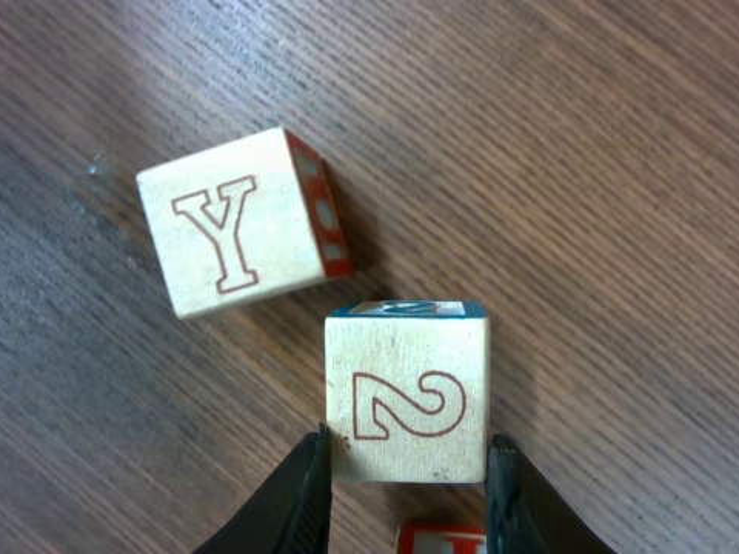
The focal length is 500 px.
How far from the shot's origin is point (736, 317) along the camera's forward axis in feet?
0.356

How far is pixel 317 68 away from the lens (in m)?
0.121

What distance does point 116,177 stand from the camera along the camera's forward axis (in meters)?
0.130

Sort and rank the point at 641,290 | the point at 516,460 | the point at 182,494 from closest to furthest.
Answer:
the point at 516,460, the point at 641,290, the point at 182,494

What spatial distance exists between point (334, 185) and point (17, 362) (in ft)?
0.314

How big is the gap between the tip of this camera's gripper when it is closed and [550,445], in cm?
4.2

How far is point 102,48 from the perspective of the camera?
0.129 m

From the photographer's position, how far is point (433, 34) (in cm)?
11.6

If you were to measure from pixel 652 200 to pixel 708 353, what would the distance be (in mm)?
38

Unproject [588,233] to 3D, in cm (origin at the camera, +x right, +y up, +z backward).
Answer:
(5.1, 1.0, -11.3)

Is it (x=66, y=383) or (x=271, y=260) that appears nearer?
(x=271, y=260)

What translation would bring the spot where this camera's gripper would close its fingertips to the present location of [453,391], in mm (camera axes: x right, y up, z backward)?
(7, 14, 7)

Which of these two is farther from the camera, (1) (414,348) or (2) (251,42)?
(2) (251,42)

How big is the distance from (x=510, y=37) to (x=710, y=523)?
0.124m

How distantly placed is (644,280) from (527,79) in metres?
0.054

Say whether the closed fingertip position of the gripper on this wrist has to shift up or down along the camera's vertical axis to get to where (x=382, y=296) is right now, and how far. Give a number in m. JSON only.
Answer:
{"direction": "up", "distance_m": 0.030}

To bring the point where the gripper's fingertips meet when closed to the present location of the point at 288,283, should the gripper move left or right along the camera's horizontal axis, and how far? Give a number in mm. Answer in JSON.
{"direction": "left", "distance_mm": 22}

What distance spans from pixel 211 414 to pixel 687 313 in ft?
0.388

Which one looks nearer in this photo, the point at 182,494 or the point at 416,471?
the point at 416,471

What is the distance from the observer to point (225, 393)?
12.9cm

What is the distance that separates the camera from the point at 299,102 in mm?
122

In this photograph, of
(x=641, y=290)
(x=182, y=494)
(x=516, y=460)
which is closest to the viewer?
(x=516, y=460)

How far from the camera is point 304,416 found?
126 millimetres

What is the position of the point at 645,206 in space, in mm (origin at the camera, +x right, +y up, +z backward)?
(64, 16, -110)

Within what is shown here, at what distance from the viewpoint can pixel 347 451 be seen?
9.1 centimetres

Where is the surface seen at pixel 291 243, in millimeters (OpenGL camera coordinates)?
(-14, 6, -93)

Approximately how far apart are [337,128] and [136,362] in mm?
78
